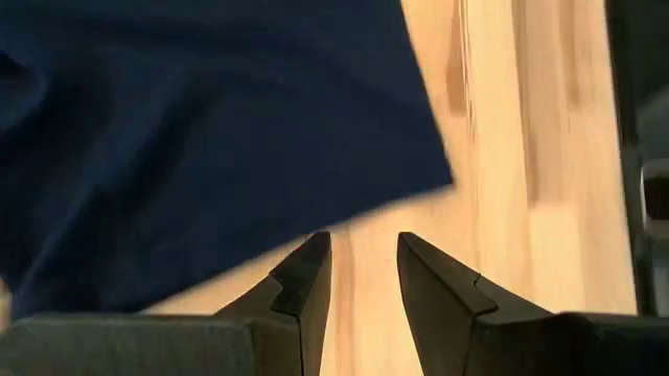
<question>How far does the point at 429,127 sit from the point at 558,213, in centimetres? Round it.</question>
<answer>It's about 11cm.</answer>
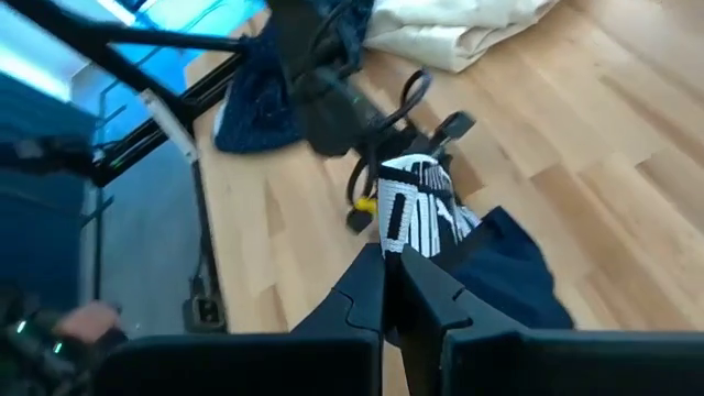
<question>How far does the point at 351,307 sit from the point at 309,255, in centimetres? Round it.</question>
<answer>It's about 44cm.</answer>
